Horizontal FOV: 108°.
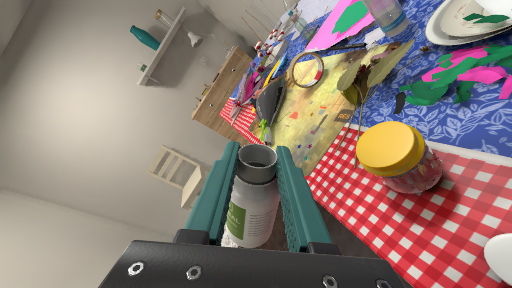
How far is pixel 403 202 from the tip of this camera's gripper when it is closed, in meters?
0.18

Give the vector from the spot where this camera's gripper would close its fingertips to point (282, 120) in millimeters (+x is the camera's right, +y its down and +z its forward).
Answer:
(75, -75, 371)

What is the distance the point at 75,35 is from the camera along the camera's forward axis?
6.027ft

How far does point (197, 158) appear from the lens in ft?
8.35

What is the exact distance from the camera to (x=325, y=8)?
71.7 cm

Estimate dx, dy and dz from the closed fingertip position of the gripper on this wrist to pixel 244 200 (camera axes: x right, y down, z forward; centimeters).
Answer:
(-1.0, 3.7, -2.2)

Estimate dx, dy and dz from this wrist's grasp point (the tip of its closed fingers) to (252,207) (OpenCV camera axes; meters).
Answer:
(-0.004, 0.043, -0.020)

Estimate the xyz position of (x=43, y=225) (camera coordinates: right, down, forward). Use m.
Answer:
(-2.138, 0.820, 1.886)

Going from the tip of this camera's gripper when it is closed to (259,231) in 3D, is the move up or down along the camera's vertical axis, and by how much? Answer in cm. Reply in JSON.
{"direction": "down", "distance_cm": 7.2}

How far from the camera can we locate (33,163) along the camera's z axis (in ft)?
6.55

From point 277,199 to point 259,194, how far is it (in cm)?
2.0

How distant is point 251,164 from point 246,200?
0.05 m

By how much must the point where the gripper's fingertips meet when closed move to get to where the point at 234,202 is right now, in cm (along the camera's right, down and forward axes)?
(-1.9, 4.1, -1.5)

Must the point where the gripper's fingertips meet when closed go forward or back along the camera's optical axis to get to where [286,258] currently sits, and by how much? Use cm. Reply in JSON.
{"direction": "back", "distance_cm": 11.2}

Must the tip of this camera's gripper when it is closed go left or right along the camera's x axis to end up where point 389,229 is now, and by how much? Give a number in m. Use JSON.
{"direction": "right", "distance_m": 0.149}

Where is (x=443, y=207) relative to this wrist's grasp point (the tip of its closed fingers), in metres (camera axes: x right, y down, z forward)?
(0.184, 0.055, 0.017)

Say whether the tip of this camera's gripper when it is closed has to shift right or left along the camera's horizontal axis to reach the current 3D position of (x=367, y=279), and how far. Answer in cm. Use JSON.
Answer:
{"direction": "right", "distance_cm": 3.0}

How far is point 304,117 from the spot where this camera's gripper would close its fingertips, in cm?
32.0

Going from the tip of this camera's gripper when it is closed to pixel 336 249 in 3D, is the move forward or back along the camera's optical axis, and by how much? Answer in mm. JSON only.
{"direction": "back", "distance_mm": 97}

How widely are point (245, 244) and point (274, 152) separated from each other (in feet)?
0.32
